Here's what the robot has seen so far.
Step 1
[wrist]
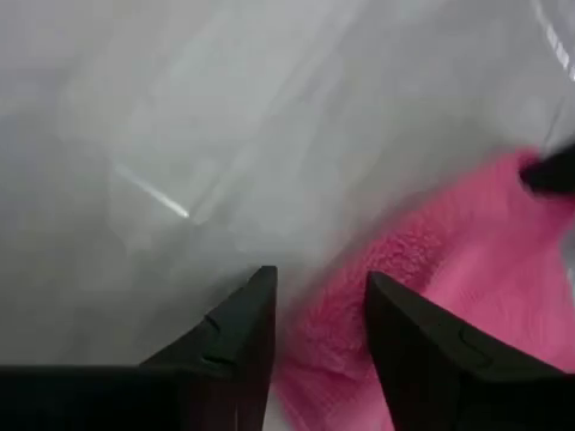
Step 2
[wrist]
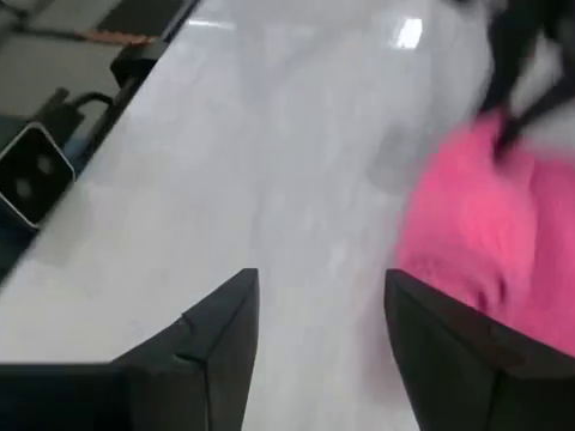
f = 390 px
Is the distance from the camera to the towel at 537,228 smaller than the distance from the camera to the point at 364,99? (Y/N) Y
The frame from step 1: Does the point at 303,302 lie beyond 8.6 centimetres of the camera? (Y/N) Y
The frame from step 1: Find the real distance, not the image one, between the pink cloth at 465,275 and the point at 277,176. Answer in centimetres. 7.9 centimetres
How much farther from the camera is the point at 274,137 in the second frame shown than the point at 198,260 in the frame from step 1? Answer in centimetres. 15.7 centimetres
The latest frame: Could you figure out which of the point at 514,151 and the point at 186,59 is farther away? the point at 186,59
